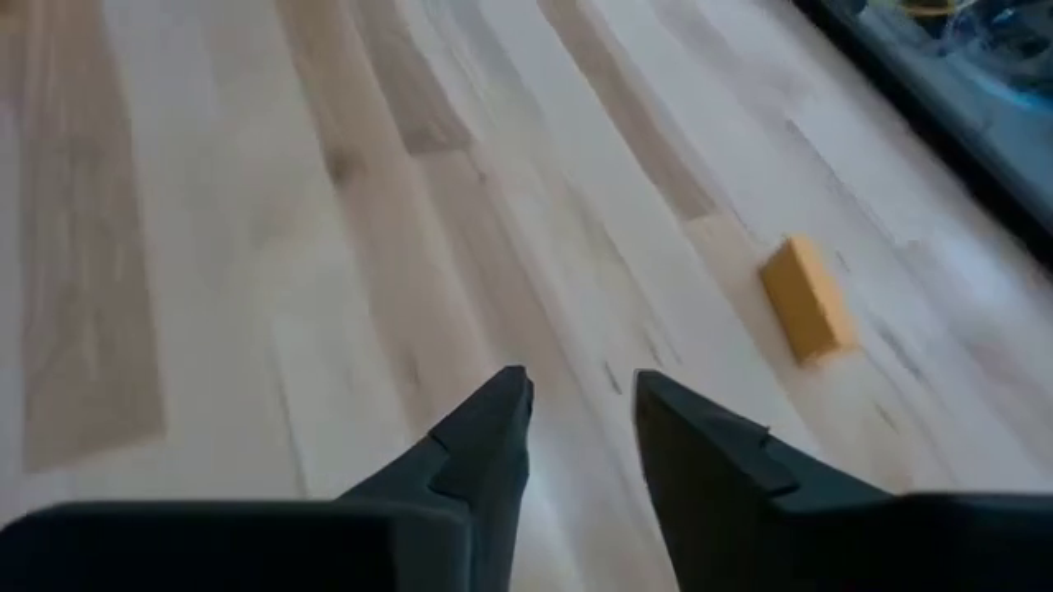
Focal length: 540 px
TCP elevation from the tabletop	13 centimeters
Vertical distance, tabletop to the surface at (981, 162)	2 centimeters
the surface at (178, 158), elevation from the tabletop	0 centimeters
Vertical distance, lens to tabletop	23 centimeters
